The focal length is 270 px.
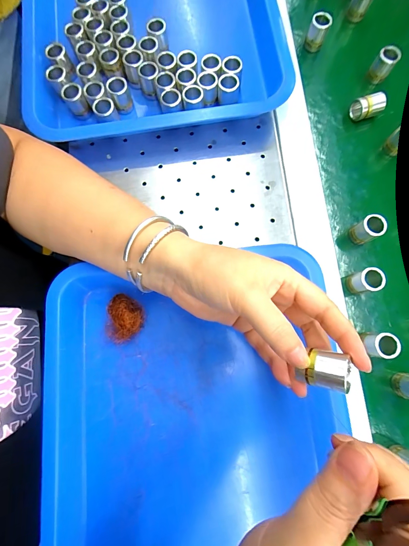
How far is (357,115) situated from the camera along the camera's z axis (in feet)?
1.055

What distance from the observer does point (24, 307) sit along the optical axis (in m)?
0.224

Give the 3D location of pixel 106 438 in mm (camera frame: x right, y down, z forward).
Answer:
(-93, 156, 255)

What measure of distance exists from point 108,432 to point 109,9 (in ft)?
1.507

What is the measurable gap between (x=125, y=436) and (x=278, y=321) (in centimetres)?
19.4

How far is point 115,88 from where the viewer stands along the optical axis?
29.7 cm

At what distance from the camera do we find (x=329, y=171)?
1.032ft

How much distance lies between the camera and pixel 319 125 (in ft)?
1.063

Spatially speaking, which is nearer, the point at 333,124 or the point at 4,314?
the point at 4,314

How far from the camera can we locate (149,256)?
0.200m

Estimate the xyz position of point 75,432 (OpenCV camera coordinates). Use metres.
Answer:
(-0.123, 0.152, 0.258)

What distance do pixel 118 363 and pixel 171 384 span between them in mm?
56

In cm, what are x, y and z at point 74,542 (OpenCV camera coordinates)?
(-11.2, 23.3, 23.4)

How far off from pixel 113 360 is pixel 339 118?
376mm

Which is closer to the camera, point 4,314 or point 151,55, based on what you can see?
point 4,314

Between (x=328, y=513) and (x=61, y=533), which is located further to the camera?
(x=61, y=533)

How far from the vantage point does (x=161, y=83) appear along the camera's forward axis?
296mm

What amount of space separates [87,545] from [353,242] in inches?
15.18

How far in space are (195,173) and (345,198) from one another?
0.174 m

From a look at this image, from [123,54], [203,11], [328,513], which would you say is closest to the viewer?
[328,513]

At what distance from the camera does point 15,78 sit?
1.229ft

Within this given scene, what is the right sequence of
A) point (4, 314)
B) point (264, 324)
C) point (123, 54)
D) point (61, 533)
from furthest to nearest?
point (123, 54) → point (61, 533) → point (4, 314) → point (264, 324)

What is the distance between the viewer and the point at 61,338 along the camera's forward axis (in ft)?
0.873
